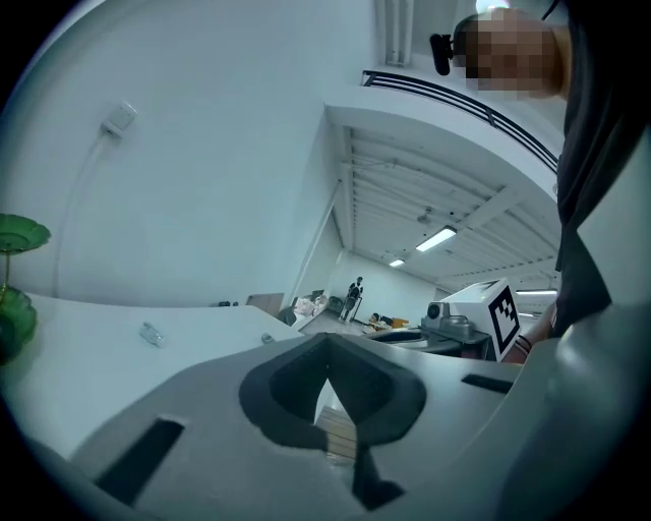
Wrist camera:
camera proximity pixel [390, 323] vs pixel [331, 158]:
pixel [331, 158]
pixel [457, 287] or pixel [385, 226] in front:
pixel [385, 226]
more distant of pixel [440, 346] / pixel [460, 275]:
pixel [460, 275]
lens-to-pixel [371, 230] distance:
13 ft
